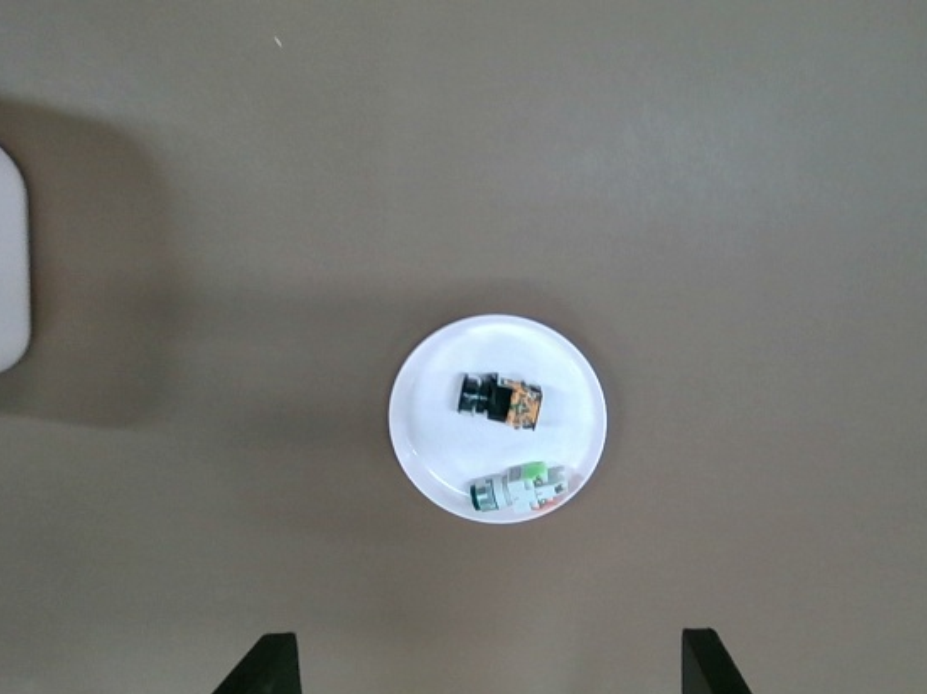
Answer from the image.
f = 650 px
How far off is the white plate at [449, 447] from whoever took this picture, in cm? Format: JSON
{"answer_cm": 57.5}
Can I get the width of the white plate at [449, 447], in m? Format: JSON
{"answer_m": 0.184}
